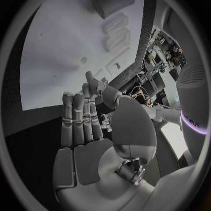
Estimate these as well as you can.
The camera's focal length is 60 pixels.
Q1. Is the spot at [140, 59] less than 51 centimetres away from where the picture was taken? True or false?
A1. True

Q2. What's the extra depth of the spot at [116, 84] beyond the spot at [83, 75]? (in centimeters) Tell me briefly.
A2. About 31.2 centimetres further away.

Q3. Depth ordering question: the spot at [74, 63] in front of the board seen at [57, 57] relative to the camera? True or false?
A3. False

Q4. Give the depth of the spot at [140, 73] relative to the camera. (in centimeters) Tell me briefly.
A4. I'd estimate 134.1 centimetres.

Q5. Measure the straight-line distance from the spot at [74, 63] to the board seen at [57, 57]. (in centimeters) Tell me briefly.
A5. Just about 4.3 centimetres.

